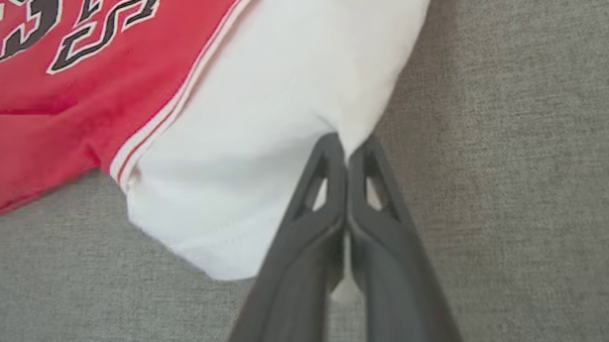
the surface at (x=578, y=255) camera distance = 12.5 centimetres
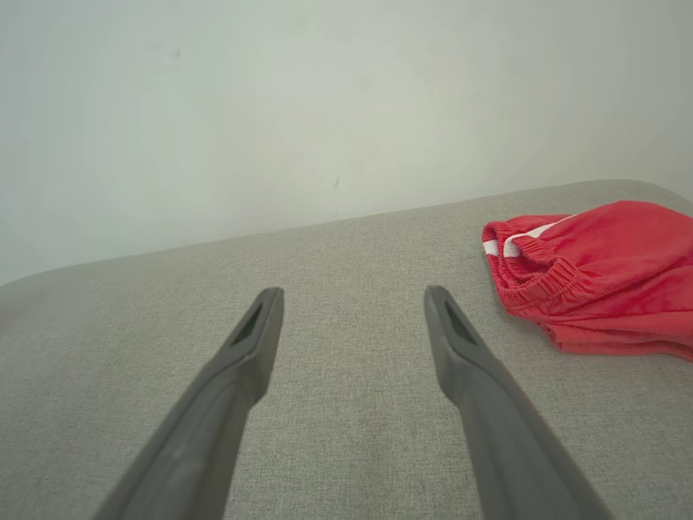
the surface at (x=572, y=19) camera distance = 43.8 centimetres
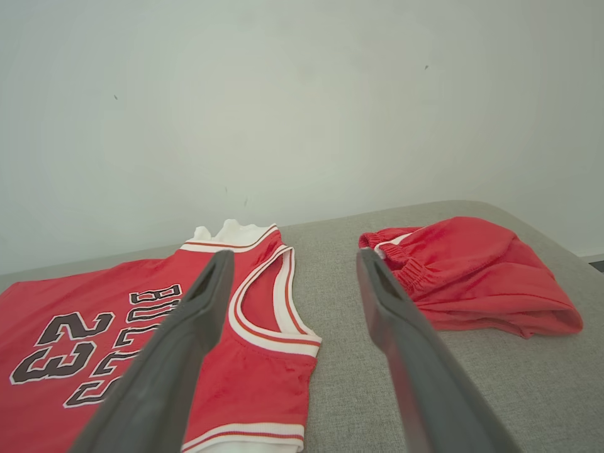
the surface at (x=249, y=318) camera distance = 29.7 centimetres
